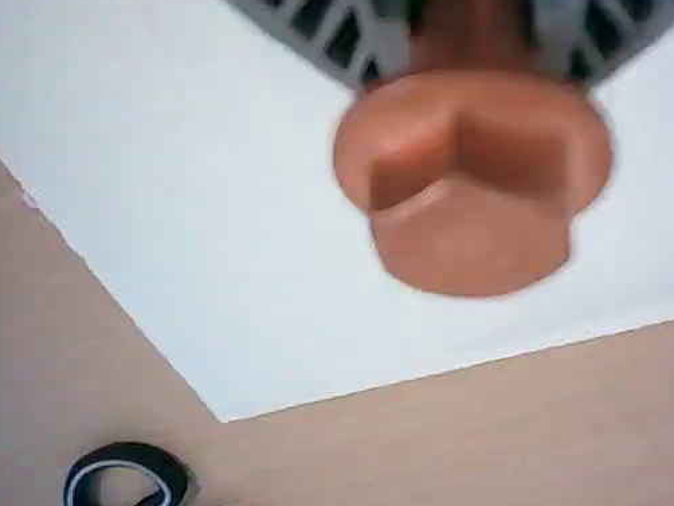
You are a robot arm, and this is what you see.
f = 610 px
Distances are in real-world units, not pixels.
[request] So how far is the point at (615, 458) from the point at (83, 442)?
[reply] 23.6 centimetres
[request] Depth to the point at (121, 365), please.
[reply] 26.1 centimetres
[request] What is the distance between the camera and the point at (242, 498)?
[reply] 27.8 centimetres
